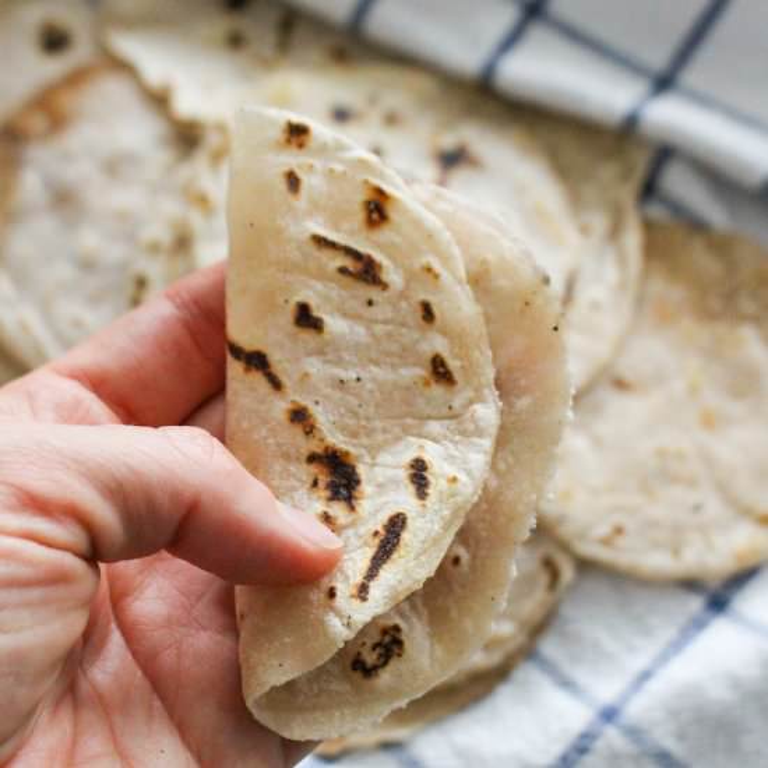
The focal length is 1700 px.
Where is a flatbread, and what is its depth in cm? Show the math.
Position in the image: (344, 388)
Opposite edges: (333, 729), (338, 137)
Size in the image = √((338 − 333)² + (729 − 137)²) = 592 px
Real size ≈ 14.0 cm
Depth = focal length × real size / size in the image = 1700 × 14.0 / 592 = 40.2 cm
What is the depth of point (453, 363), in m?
0.401
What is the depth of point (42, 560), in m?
0.365
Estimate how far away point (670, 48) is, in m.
0.590
